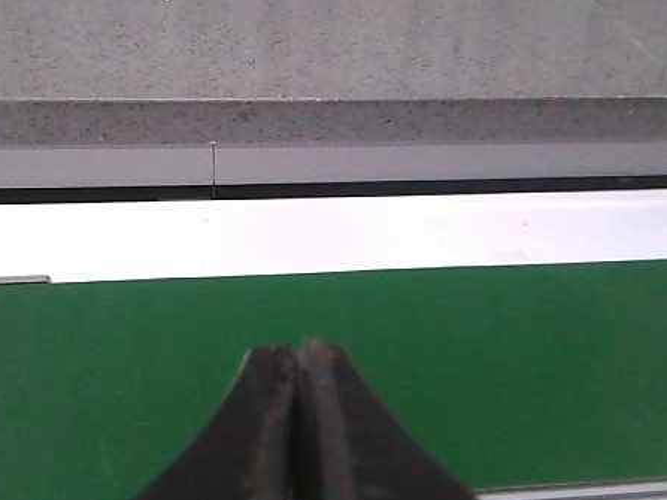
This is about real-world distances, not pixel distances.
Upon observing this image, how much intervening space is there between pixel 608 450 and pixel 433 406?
82 mm

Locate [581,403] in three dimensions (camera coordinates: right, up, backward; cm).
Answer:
(12.4, -7.7, -38.1)

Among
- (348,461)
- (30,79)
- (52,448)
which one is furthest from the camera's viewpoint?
(30,79)

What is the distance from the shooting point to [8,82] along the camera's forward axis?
1.719 ft

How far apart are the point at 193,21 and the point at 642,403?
464 mm

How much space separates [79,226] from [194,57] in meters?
0.162

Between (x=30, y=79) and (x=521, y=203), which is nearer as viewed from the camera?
(x=30, y=79)

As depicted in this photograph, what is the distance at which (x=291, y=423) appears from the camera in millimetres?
102

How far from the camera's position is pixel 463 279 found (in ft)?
1.462

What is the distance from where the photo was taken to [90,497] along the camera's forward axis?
318 millimetres

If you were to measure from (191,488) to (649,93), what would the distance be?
59.2cm

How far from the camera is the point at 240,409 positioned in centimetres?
9.4

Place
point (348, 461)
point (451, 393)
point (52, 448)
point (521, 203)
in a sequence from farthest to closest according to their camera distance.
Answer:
point (521, 203) > point (451, 393) > point (52, 448) > point (348, 461)

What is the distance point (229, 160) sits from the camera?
1.902ft

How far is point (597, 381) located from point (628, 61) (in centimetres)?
34.3

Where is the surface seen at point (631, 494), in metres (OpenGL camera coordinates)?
(0.138, -0.113, -0.353)

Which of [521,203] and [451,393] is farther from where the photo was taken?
[521,203]

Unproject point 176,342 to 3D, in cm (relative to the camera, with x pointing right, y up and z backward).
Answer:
(-8.4, -5.0, -39.0)

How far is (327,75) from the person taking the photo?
57.1 centimetres

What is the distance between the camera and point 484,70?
595 millimetres

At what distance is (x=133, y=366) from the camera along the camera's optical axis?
0.375 metres

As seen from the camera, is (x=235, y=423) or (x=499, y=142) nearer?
(x=235, y=423)

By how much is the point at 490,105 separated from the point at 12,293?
0.367 meters
